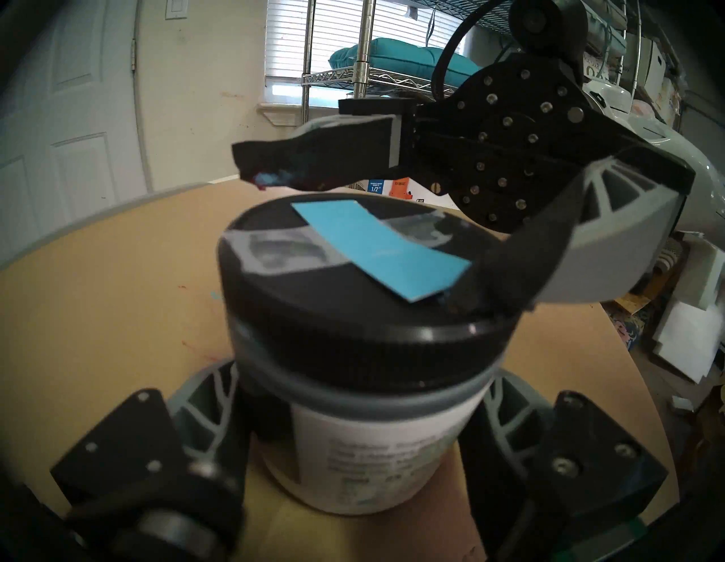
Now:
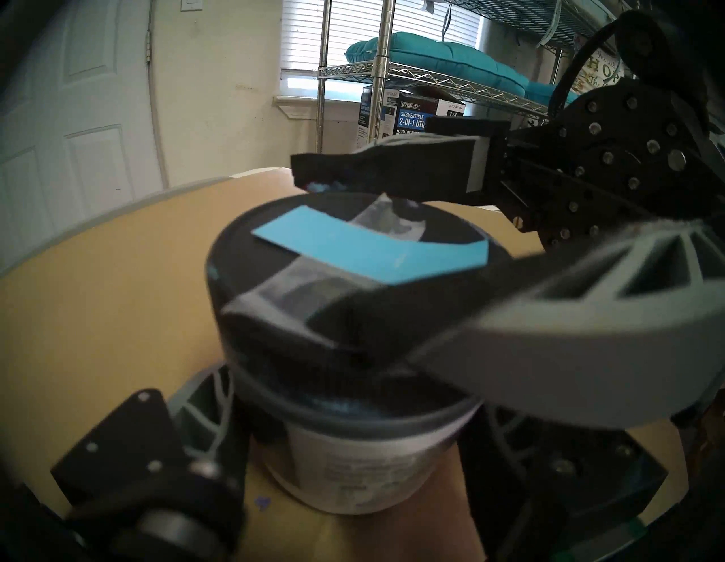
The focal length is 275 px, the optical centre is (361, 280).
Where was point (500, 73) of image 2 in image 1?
hidden
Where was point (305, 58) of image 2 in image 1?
[289, 65]
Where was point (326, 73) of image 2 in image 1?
[310, 79]
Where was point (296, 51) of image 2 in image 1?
[281, 58]
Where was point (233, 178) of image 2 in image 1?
[211, 183]
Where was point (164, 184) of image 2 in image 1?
[148, 190]
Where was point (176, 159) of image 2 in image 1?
[161, 167]
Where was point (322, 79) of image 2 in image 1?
[306, 86]
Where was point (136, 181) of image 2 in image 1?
[121, 189]
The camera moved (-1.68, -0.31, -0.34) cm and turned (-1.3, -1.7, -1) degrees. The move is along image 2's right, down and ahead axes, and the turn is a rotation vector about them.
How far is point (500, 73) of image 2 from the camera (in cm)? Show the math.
Same point in image 1: hidden, so can't triangulate
Depth by eye ≈ 67.2 cm
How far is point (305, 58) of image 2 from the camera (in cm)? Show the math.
Same point in image 1: (289, 65)
Lens distortion: too large to triangulate
Depth by eye ≈ 89.5 cm
